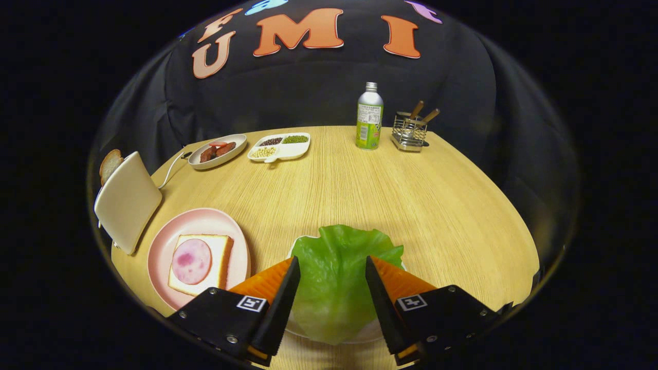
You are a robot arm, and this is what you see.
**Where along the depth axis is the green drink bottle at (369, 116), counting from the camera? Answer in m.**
0.341 m.

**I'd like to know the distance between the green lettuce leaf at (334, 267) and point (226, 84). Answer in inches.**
35.0 in.

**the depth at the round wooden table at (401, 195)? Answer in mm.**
271 mm.

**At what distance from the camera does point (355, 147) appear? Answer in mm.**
413 mm.

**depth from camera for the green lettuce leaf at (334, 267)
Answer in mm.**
155 mm.

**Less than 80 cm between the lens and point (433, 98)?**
Yes.

